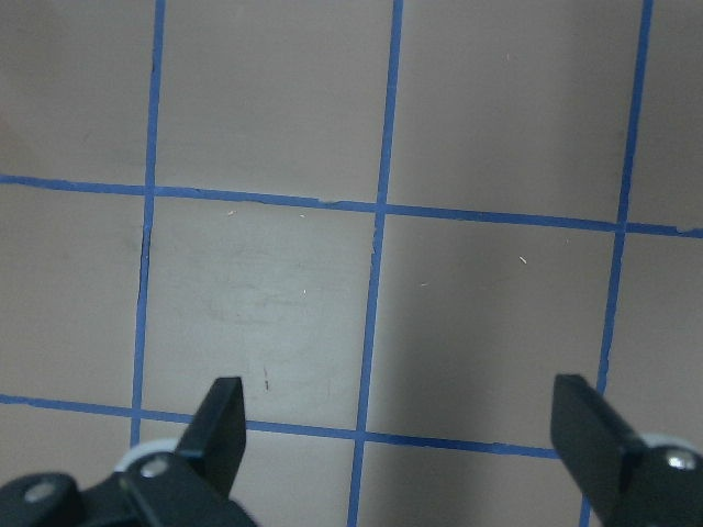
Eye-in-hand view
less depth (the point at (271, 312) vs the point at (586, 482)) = point at (586, 482)
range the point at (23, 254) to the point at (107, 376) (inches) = 6
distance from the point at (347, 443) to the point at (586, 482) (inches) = 17
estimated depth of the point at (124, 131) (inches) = 21
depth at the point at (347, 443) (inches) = 21
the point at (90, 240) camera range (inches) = 21
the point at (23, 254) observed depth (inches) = 21
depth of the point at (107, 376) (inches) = 21
